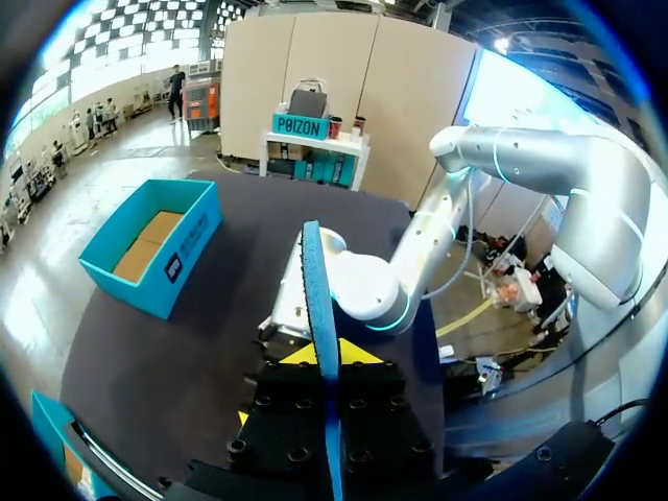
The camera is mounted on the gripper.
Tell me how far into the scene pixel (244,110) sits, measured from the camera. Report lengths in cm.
It's 191.9 centimeters away.
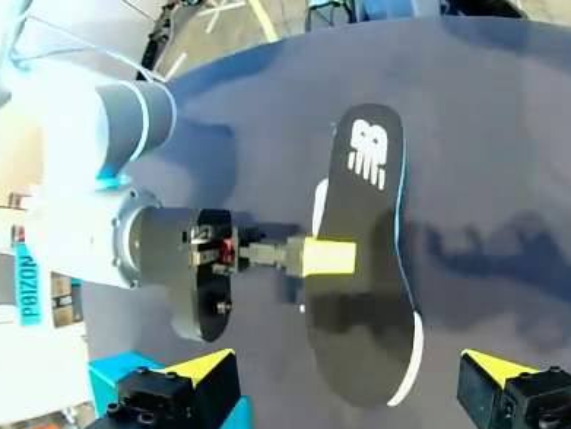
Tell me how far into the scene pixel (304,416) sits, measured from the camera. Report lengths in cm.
It's 41.4 centimeters away.
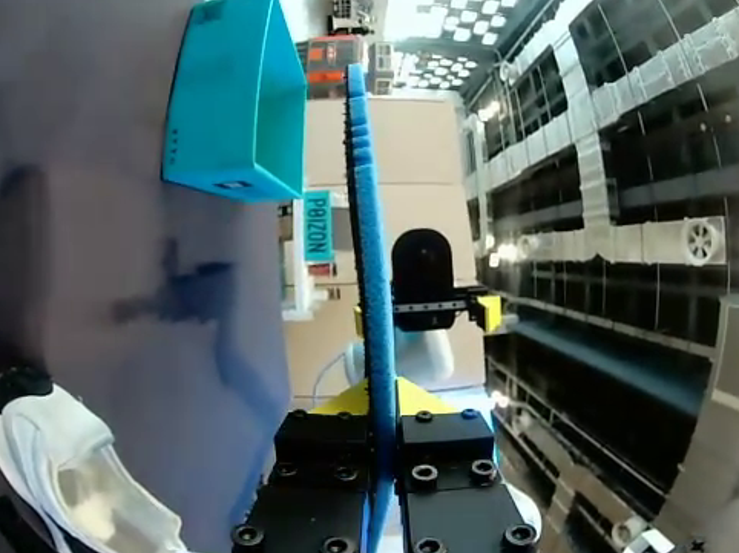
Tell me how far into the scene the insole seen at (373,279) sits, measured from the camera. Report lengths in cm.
It's 8.5 centimeters away.
